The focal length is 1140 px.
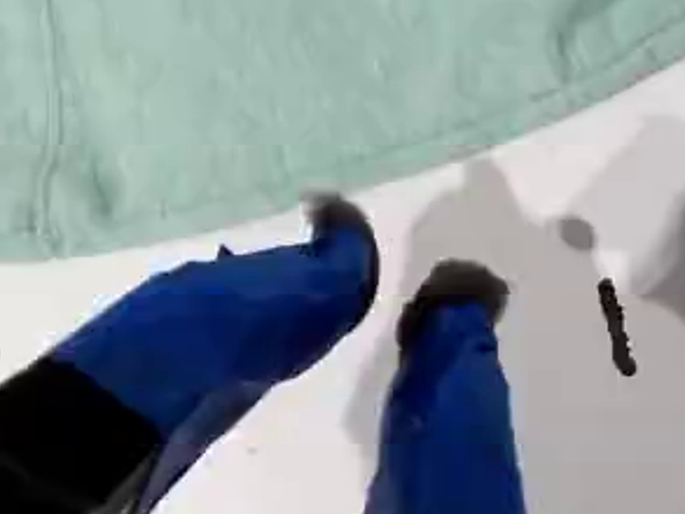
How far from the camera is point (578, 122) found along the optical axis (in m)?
0.18

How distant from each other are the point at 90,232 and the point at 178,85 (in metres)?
0.04

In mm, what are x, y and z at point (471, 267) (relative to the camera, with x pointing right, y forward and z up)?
(21, 188, -2)

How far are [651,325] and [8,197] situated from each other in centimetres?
14.2

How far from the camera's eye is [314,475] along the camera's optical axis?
0.687 feet

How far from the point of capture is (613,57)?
17.4cm

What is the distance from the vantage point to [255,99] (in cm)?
21.8

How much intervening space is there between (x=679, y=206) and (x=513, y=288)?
29mm

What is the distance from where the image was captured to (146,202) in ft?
0.76

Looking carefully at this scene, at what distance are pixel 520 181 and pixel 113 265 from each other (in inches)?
3.69

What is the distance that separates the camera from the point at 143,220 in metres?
0.23

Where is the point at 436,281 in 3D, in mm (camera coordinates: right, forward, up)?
(16, 192, -4)

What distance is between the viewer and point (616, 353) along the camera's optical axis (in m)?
0.17

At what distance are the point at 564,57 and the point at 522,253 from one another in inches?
1.21

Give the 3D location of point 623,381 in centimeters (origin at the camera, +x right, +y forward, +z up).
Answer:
(4.3, 17.4, -1.9)

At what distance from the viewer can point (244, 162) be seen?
0.716ft

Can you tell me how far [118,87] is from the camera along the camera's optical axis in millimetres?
236

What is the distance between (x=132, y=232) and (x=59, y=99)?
1.31 inches
